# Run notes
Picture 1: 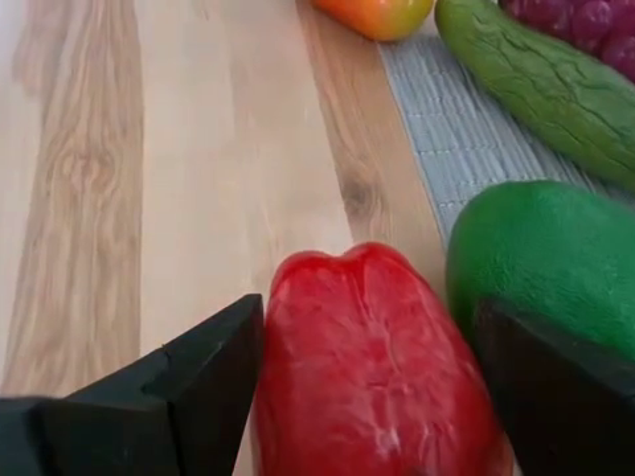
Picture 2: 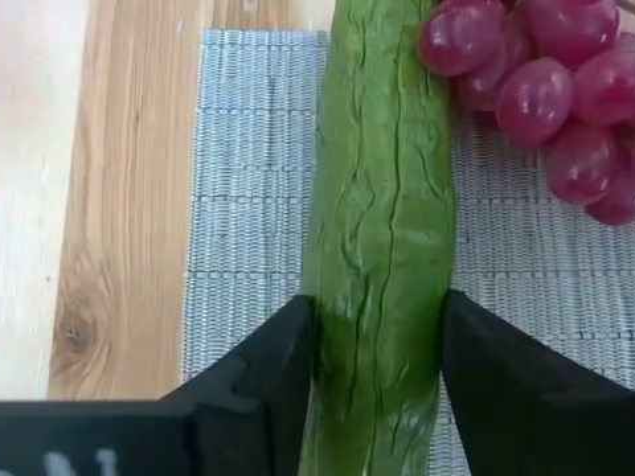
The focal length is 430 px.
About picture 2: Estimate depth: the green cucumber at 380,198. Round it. The green cucumber at 380,198 sits 10 cm from the camera.
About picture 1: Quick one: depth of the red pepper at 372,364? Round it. The camera sees the red pepper at 372,364 at a depth of 10 cm.
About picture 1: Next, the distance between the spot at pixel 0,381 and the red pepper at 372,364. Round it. Measured in 3D, the distance from the spot at pixel 0,381 to the red pepper at 372,364 is 13 cm.
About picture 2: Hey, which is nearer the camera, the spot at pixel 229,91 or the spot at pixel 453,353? Comparing how far the spot at pixel 229,91 and the spot at pixel 453,353 are from the camera, the nearer is the spot at pixel 453,353.
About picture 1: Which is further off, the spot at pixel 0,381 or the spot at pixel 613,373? For the spot at pixel 0,381 versus the spot at pixel 613,373, the deeper object is the spot at pixel 0,381.
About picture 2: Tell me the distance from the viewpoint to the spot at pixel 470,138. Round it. Relative to the camera, the spot at pixel 470,138 sits at a depth of 14 cm.
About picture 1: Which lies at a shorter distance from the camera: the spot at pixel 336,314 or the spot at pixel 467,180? Of the spot at pixel 336,314 and the spot at pixel 467,180, the shallower in depth is the spot at pixel 336,314.
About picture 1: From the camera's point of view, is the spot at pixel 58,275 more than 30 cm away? no
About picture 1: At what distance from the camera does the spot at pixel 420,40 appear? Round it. The depth of the spot at pixel 420,40 is 23 cm.
